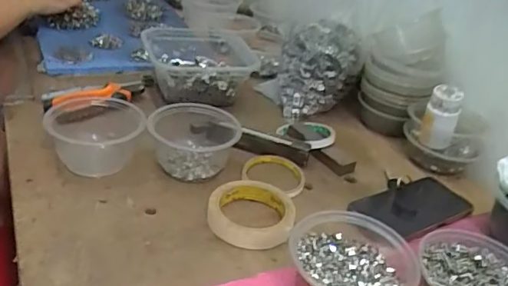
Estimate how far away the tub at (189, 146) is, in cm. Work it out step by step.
Edge pixels: (148, 130), (241, 130)
Physical size ≈ 12.1 cm
Apparent size = 241 - 148 = 93 px
Focal length ≈ 490 px
Distance = focal length × physical size / apparent size = 490 × 12.1 / 93 = 63.8 cm
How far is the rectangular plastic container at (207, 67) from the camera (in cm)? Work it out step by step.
Edge pixels: (148, 57), (260, 64)
Physical size ≈ 19.1 cm
Apparent size = √((260 - 148)² + (64 - 57)²) = 112 px
Distance = focal length × physical size / apparent size = 490 × 19.1 / 112 = 83.6 cm
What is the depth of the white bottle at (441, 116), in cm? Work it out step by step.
Edge pixels: (452, 85), (430, 148)
Physical size ≈ 9.2 cm
Apparent size = √((452 - 430)² + (148 - 85)²) = 67 px
Distance = focal length × physical size / apparent size = 490 × 9.2 / 67 = 67.3 cm
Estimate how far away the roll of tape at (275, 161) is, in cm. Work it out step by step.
Edge pixels: (244, 163), (304, 186)
Physical size ≈ 8.6 cm
Apparent size = √((304 - 244)² + (186 - 163)²) = 64 px
Distance = focal length × physical size / apparent size = 490 × 8.6 / 64 = 65.8 cm
